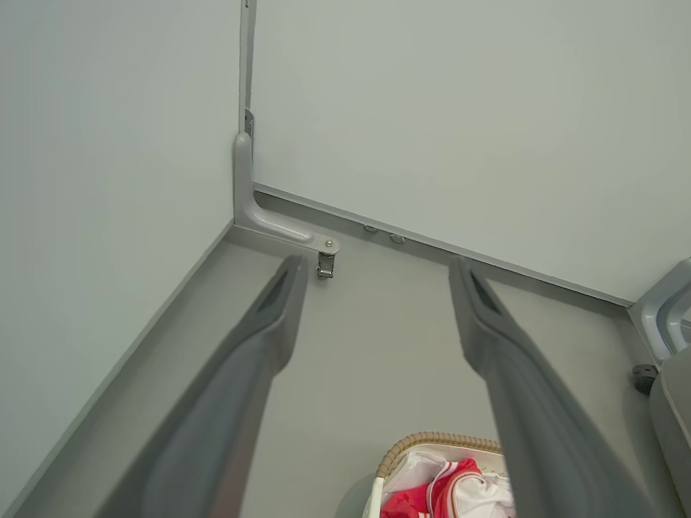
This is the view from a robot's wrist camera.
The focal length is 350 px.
<question>At what distance from the camera does the point at (x=495, y=500) appear (cm)?</question>
<answer>About 36.9 cm</answer>
<question>At what distance from the camera does the point at (x=158, y=471) appear (cm)?</question>
<answer>About 5.6 cm</answer>
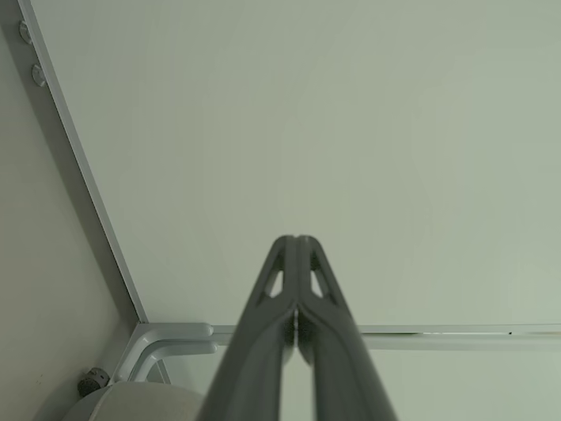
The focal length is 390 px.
<question>At what distance from the camera does the point at (x=216, y=61) appear (cm)?</question>
<answer>About 65.4 cm</answer>
<question>At what distance from the camera does the point at (x=432, y=377) appear (cm)?</question>
<answer>About 86.3 cm</answer>
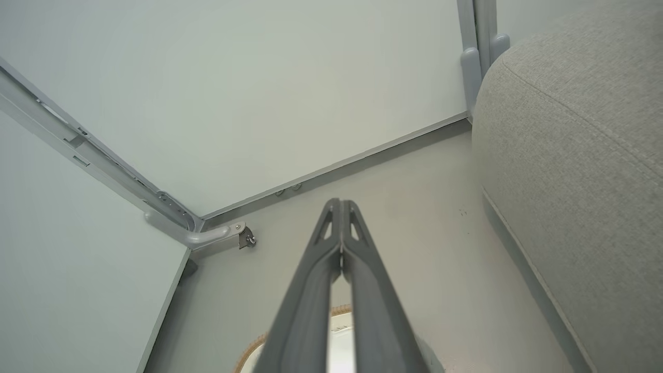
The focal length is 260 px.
<question>At what distance from the camera does the point at (x=101, y=350) appear (cm)?</question>
<answer>About 53.8 cm</answer>
<question>At what distance from the camera does the point at (x=139, y=349) appear (cm)?</question>
<answer>About 61.2 cm</answer>
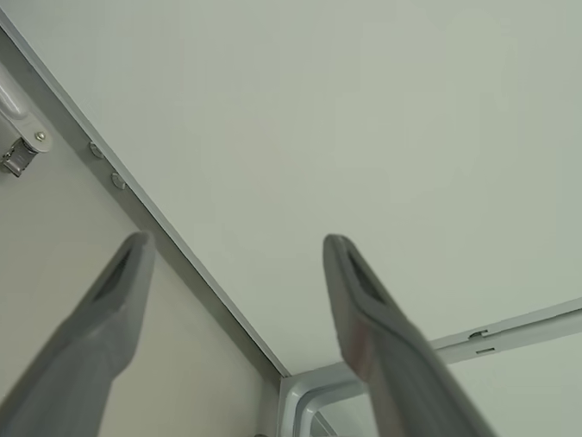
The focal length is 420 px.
<question>At what distance from the camera does the point at (x=394, y=142) appear (cm)?</question>
<answer>About 70.9 cm</answer>
<question>At what distance from the camera does the point at (x=257, y=416) appear (cm)?</question>
<answer>About 94.8 cm</answer>
